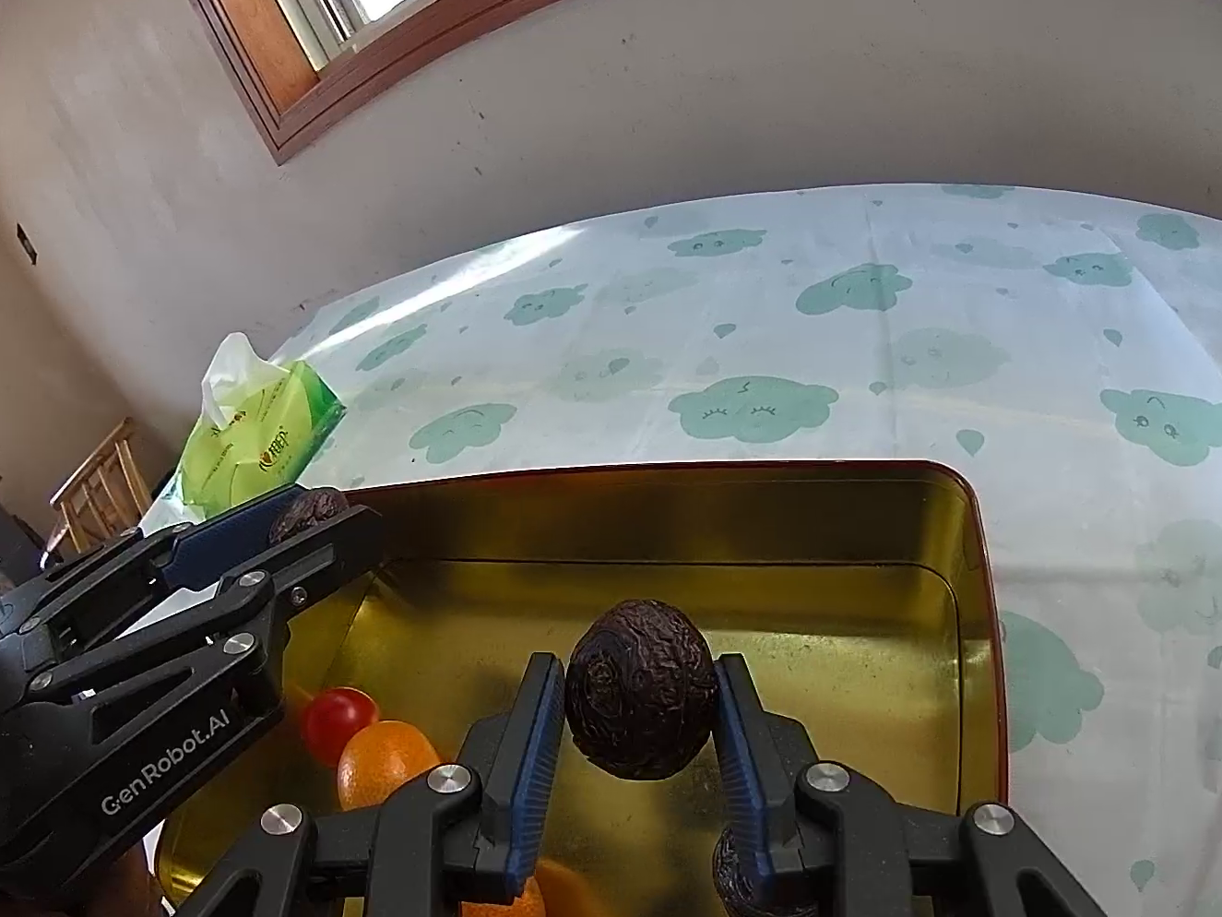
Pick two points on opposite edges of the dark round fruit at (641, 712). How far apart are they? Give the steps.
Real span ≈ 3.7 cm
Edges: (641, 600), (641, 779)
Span in pixels = 779 - 600 = 179 px
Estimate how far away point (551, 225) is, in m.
0.59
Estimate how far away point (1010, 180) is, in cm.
35.8
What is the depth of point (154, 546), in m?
0.13
